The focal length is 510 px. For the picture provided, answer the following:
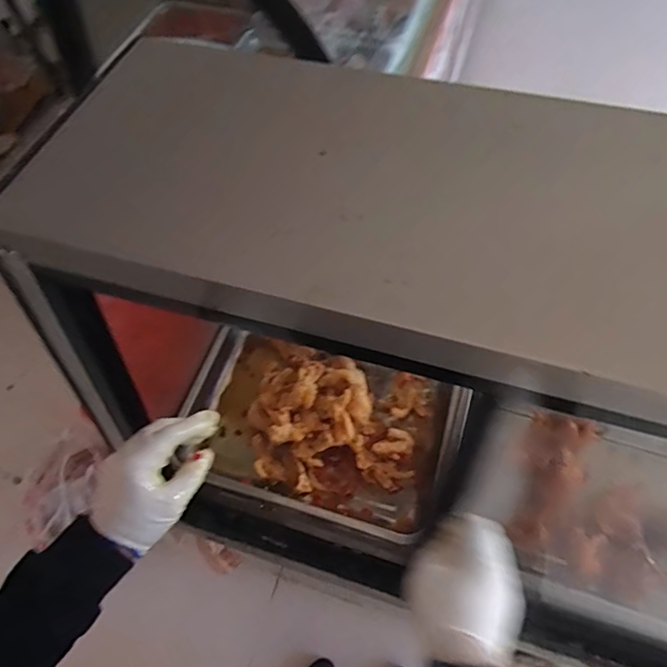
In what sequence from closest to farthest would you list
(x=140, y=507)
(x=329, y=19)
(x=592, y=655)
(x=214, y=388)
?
(x=140, y=507), (x=592, y=655), (x=214, y=388), (x=329, y=19)

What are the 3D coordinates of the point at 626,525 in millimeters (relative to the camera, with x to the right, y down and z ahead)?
(381, 249, 664)

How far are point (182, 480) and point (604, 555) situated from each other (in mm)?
544

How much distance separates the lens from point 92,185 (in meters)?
0.52

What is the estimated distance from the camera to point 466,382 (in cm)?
35.4

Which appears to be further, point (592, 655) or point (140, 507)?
point (592, 655)

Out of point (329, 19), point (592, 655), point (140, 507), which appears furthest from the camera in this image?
point (329, 19)

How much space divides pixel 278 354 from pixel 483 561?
0.49 m

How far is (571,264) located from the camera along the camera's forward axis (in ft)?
1.70

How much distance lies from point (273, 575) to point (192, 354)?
796 mm

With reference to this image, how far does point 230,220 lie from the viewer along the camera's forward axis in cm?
73.0

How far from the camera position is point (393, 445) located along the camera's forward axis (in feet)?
2.42

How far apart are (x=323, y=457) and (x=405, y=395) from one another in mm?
156

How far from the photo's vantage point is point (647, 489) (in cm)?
69.7

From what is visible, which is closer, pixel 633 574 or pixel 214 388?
pixel 633 574

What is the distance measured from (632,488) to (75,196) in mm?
781

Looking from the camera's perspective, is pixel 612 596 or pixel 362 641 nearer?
pixel 612 596

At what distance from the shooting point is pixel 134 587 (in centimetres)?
123.7

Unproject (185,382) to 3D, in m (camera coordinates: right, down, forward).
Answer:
(-0.246, 0.082, 0.854)

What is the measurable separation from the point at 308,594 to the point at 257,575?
146mm

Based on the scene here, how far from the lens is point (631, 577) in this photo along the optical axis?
65.3cm

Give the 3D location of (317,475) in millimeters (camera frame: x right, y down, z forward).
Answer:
(-24, 205, 740)

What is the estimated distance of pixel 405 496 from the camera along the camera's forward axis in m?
0.74
